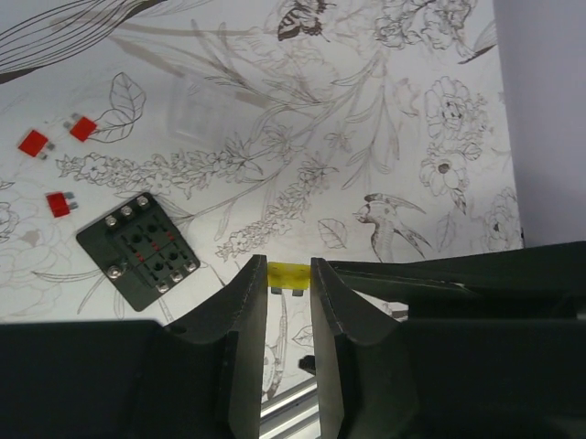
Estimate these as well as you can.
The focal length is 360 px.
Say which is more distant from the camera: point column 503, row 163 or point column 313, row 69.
point column 503, row 163
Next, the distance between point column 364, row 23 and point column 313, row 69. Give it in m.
0.103
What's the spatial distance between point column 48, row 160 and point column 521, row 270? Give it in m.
0.334
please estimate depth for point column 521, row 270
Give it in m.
0.162
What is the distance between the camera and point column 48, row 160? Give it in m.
0.286
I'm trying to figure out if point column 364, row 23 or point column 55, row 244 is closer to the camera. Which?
point column 55, row 244
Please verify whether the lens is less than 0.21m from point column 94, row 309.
No
